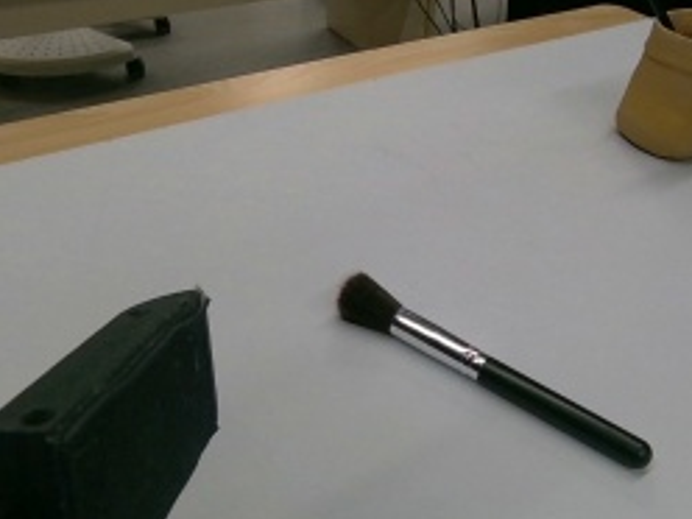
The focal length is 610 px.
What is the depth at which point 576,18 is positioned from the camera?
655mm

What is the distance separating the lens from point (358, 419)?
9.63 inches

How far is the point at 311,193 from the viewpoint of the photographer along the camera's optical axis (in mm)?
367

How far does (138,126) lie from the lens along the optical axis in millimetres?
466

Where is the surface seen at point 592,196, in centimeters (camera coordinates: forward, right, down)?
(36.3, 15.3, -3.9)

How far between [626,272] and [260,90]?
0.331 metres

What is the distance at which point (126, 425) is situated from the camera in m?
0.072

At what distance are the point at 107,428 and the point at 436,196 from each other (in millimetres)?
312

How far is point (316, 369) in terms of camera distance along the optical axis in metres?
0.265

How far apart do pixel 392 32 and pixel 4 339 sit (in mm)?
1758

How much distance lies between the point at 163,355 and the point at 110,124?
0.431 metres

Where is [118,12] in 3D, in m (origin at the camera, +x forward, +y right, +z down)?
(1.382, -0.486, -0.532)

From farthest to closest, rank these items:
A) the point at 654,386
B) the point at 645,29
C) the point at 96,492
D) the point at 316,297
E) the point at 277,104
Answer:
the point at 645,29, the point at 277,104, the point at 316,297, the point at 654,386, the point at 96,492

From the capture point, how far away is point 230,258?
323mm

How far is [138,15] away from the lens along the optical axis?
1.402 m

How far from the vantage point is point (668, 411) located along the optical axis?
0.790 feet

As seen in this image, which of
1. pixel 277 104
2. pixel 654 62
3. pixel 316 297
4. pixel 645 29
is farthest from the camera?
pixel 645 29

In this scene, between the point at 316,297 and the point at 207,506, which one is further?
the point at 316,297

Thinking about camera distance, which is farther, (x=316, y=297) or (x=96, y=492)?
(x=316, y=297)

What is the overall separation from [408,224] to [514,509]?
17.4 centimetres

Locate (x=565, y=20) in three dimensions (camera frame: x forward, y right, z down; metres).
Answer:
(0.650, 0.240, -0.262)

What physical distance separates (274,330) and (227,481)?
7.7 cm

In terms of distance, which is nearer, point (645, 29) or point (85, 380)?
point (85, 380)
